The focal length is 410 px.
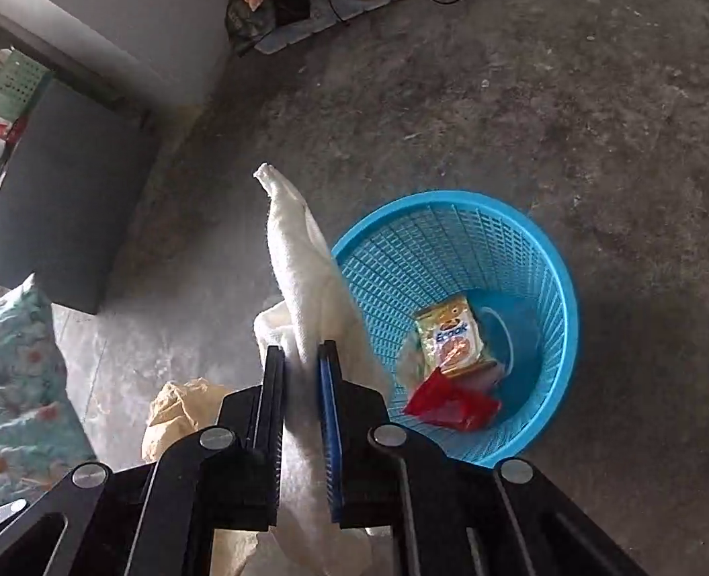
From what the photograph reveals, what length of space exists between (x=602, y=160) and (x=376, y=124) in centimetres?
39.7

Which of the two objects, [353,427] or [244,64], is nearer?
[353,427]

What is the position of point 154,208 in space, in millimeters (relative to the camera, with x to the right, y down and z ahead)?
(-528, -209, 992)

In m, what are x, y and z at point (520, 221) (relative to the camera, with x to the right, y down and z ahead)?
(0.134, -0.051, 0.311)

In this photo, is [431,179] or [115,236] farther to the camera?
[115,236]

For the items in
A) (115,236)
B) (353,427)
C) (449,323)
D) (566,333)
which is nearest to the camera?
(353,427)

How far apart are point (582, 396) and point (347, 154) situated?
21.47 inches

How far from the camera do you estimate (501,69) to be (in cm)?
60.2

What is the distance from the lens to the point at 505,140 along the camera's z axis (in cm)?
57.3

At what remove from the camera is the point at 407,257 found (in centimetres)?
42.6

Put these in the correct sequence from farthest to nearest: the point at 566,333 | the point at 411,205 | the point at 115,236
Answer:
the point at 115,236 > the point at 411,205 > the point at 566,333

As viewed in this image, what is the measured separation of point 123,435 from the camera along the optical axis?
2.679 ft

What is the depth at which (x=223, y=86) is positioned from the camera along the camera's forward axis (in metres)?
0.998

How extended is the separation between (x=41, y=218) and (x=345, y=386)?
3.562 feet

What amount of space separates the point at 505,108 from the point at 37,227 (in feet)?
3.541

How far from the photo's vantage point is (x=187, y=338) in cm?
79.1

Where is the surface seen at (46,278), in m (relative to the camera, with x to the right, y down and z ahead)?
(-0.799, -0.011, 0.867)

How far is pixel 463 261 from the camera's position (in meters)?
0.436

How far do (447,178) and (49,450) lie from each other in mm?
661

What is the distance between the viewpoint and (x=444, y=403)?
1.554ft

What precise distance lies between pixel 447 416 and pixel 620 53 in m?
0.623

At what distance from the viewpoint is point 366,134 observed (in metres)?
0.705

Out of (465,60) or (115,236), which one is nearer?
(465,60)
